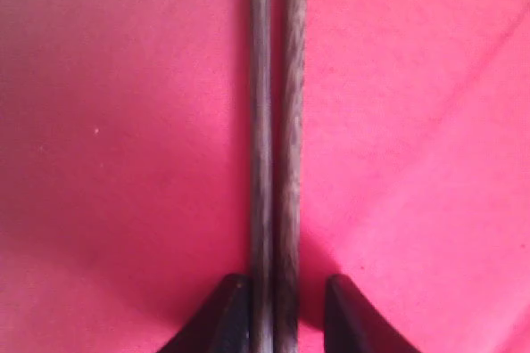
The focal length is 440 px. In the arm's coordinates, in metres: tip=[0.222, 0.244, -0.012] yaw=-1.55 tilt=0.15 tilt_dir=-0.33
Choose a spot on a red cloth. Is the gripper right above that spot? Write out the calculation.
Red cloth: pixel (437, 177)
Where the gripper would land: (281, 302)
Gap right in the picture ≈ 0.041 m
Gap up in the picture ≈ 0.035 m
Picture right, in the arm's axes = (cos(yaw), sin(yaw)) = (cos(-1.55), sin(-1.55)) = (0.021, -1.000)
Picture up, in the arm's axes = (-sin(yaw), cos(yaw)) = (1.000, 0.021)
Move = gap right × picture right + gap up × picture up = 0.041 × (0.021, -1.000) + 0.035 × (1.000, 0.021) = (0.036, -0.040) m
Goal = tip + move = (0.222, 0.244) + (0.036, -0.040) = (0.258, 0.204) m
Length of the move = √(0.036² + (-0.040)²) = 0.054 m
Lined up (within 0.02 m)? 0.054 ≥ 0.02, so no
